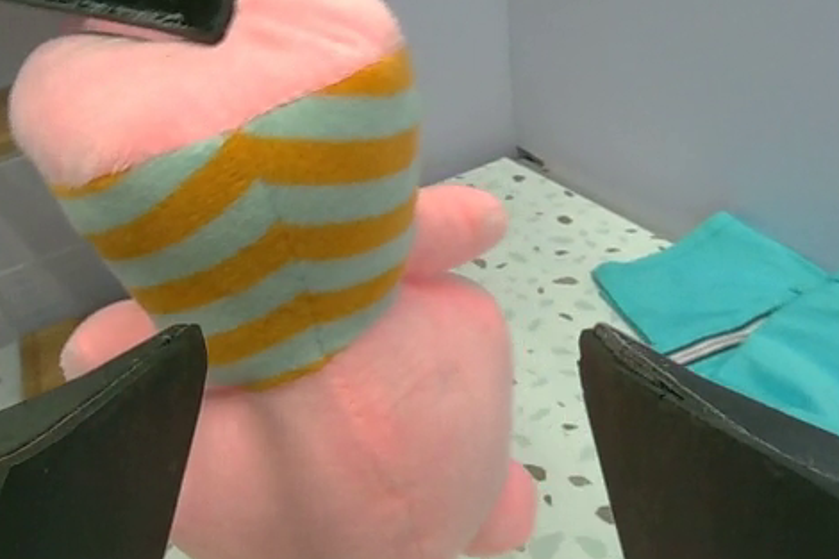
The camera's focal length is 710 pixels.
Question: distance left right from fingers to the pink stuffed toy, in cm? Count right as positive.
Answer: -3.1

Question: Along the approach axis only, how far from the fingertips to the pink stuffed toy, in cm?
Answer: 2.4

